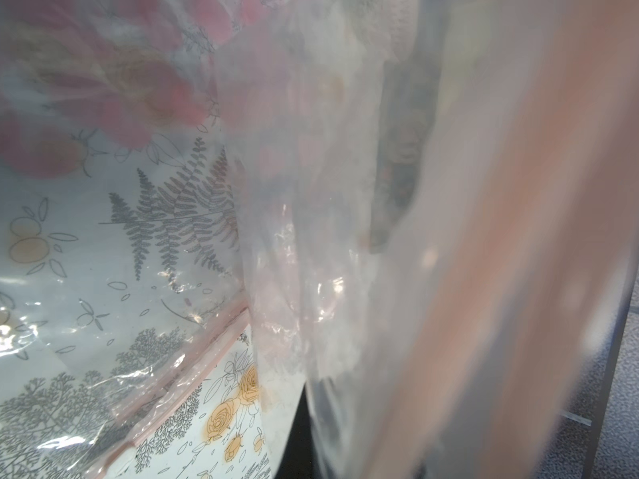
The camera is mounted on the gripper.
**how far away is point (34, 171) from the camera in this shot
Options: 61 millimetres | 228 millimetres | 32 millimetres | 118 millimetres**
118 millimetres

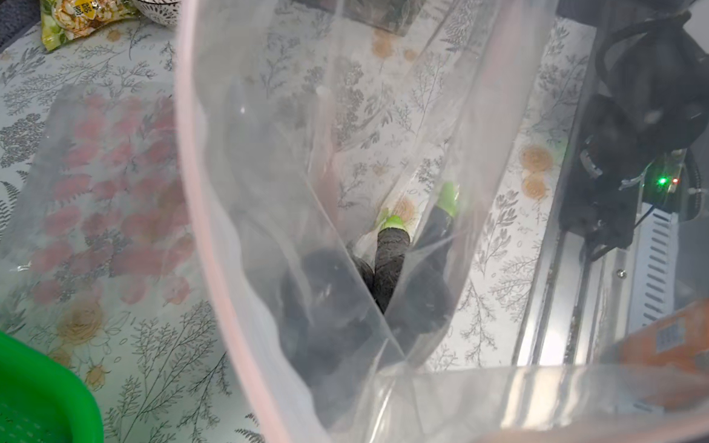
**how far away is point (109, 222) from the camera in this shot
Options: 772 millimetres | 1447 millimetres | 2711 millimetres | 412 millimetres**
412 millimetres

